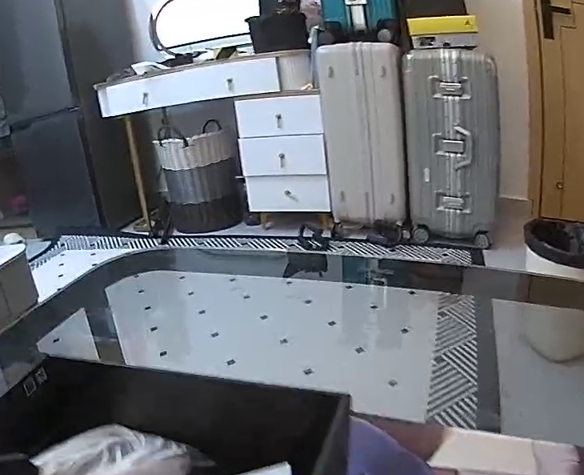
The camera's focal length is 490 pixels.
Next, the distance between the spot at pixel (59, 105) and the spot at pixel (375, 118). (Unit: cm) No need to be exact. 143
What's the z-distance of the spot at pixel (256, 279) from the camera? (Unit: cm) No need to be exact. 54
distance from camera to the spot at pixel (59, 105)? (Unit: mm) 2107
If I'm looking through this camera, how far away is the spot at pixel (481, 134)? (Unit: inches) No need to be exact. 66
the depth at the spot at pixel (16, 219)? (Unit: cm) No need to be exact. 258
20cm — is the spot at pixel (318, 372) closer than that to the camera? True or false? False
